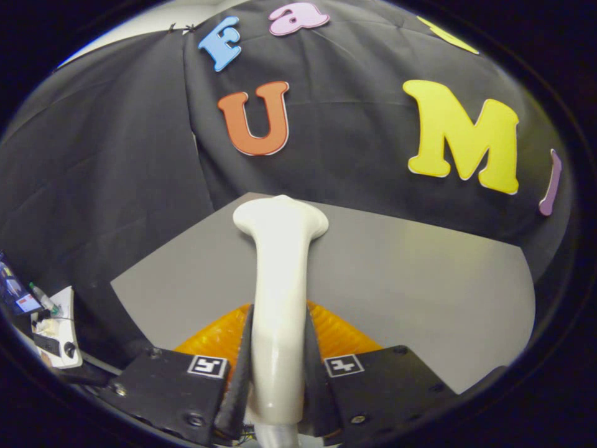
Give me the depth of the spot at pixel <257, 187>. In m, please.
Roughly 0.715 m
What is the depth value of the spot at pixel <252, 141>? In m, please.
Roughly 0.610 m
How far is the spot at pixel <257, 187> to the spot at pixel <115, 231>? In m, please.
Roughly 0.592 m
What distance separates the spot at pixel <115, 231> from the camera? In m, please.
Roughly 0.510 m
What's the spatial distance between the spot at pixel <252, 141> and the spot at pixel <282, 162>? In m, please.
Roughly 0.133 m
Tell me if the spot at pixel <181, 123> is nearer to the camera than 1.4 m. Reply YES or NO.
YES
